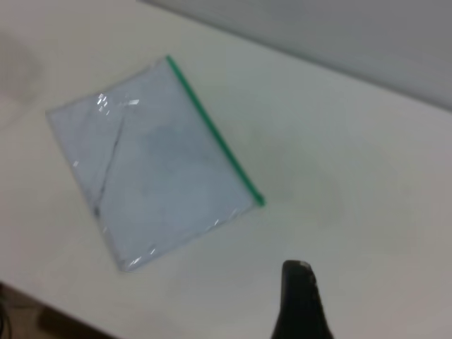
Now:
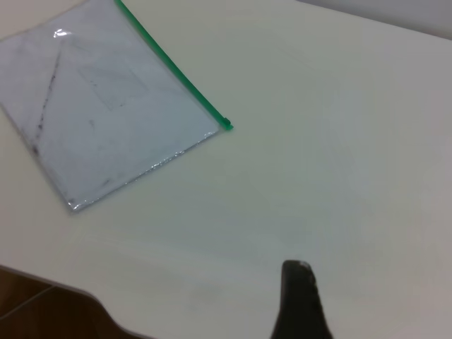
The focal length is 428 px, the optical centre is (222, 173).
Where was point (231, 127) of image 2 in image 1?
[264, 203]
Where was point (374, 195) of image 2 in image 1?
[388, 282]
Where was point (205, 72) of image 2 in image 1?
[247, 144]
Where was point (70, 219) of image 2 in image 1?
[120, 280]
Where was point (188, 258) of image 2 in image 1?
[214, 326]
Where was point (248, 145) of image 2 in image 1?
[278, 221]
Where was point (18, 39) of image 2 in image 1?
[89, 103]
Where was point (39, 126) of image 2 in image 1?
[102, 189]
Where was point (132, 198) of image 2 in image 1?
[172, 264]
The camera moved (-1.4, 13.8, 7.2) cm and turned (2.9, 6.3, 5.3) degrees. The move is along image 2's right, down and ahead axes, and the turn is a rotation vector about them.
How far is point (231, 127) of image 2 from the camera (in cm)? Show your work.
In image 1: (264, 203)
Lens distortion: small
With the camera's turn undone = (264, 203) rotated by (-2.9, -6.3, -5.3) degrees = (221, 223)
Shift in y = 223 − 127 = 96 px
Pixels from centre = 223 − 173 = 50 px
Depth = (focal length × move down − pixels from centre × move ahead) / shift = (428 × 13.8 − 50 × 7.2) / 96 = (5906.4 − 360) / 96 = 5546.4 / 96 = 57.8 cm
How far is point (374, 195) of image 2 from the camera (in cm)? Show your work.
In image 1: (388, 282)
Lens distortion: small
With the camera's turn undone = (388, 282) rotated by (-2.9, -6.3, -5.3) degrees = (348, 288)
Shift in y = 288 − 195 = 93 px
Pixels from centre = 288 − 173 = 115 px
Depth = (focal length × move down − pixels from centre × move ahead) / shift = (428 × 13.8 − 115 × 7.2) / 93 = (5906.4 − 828) / 93 = 5078.4 / 93 = 54.6 cm
